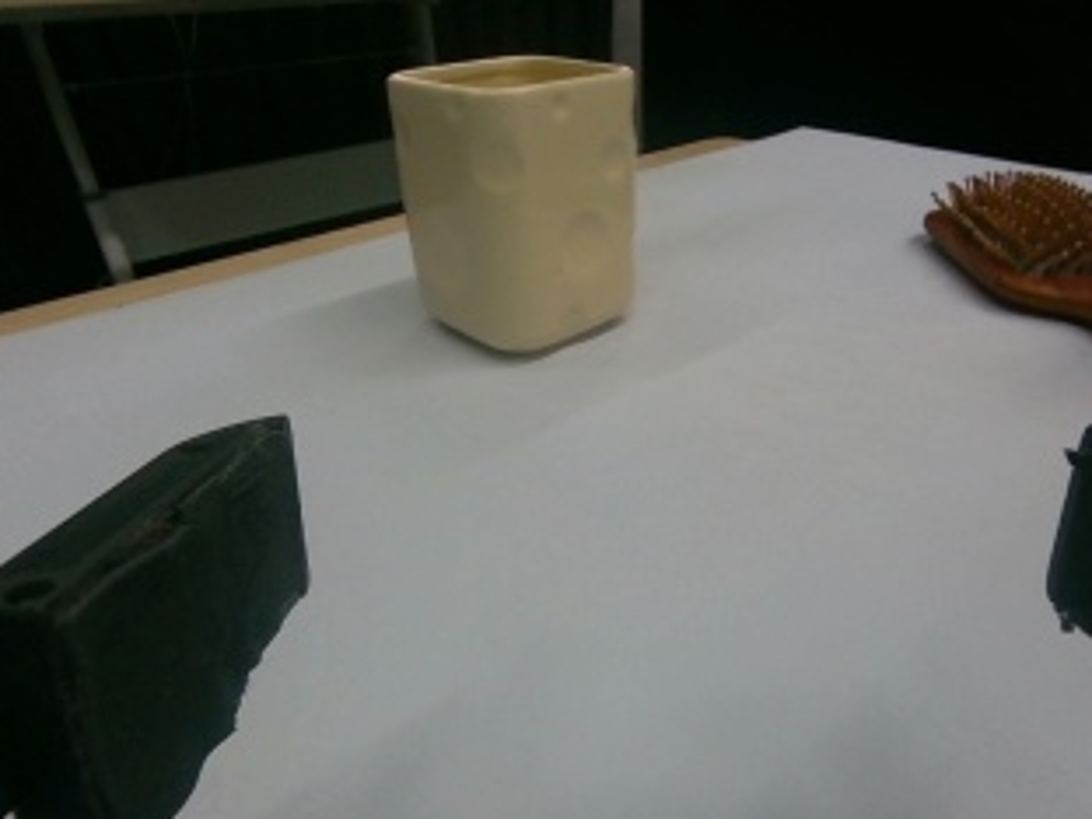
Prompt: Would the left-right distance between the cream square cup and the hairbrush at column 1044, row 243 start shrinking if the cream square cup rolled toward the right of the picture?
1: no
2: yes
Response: 2

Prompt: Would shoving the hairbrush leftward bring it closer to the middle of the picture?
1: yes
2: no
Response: 1

